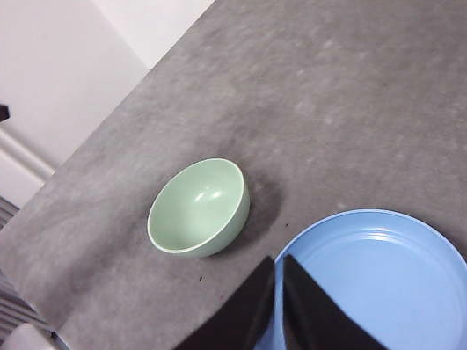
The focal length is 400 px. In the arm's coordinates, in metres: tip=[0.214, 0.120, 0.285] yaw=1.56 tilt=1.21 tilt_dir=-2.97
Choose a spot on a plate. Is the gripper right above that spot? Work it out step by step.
Plate: pixel (389, 295)
Spot straight below the gripper: below the image
Gap right in the image ≈ -0.007 m
Gap up in the image ≈ 0.117 m
Image right, in the arm's axes = (cos(yaw), sin(yaw)) = (cos(1.56), sin(1.56)) = (0.011, 1.000)
Image up, in the arm's axes = (-sin(yaw), cos(yaw)) = (-1.000, 0.011)
Move = gap right × image right + gap up × image up = -0.007 × (0.011, 1.000) + 0.117 × (-1.000, 0.011) = (-0.117, -0.006) m
Target = tip + move = (0.214, 0.120) + (-0.117, -0.006) = (0.097, 0.114) m
Distance to move = √((-0.117)² + (-0.006)²) = 0.117 m
Lined up (within 0.02 m)? 0.117 ≥ 0.02, so no
